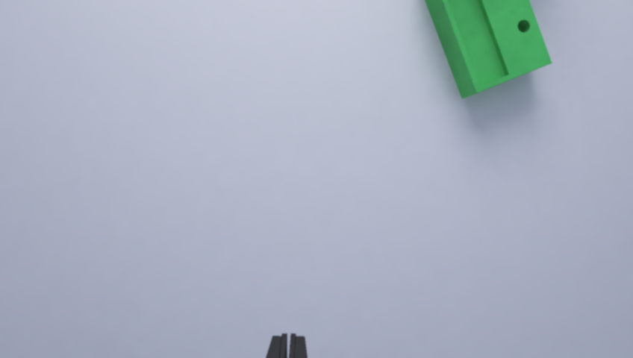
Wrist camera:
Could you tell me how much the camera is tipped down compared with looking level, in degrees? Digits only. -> 86
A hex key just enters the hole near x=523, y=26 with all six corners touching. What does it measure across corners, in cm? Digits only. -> 1.3
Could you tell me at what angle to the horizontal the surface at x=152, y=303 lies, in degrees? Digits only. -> 0
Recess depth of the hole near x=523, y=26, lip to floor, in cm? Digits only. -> 1.5
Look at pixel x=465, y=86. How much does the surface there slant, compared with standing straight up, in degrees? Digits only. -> 0
